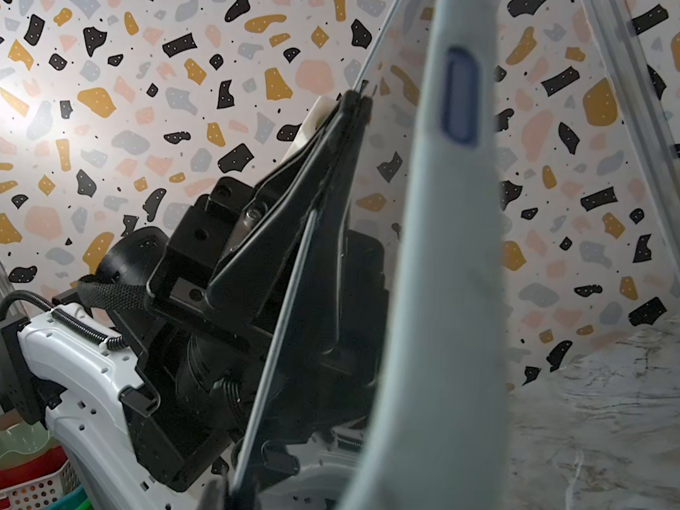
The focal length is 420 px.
When you look at this picture and think about how far things are from the camera, which would you say is nearer, point (211, 41) or point (541, 463)?
[A] point (211, 41)
[B] point (541, 463)
B

depth of point (579, 283)
[A] 413 mm
[B] 785 mm
[C] 1490 mm
B

What distance is point (639, 391) from the camera at?
[A] 609 mm
[B] 348 mm
A

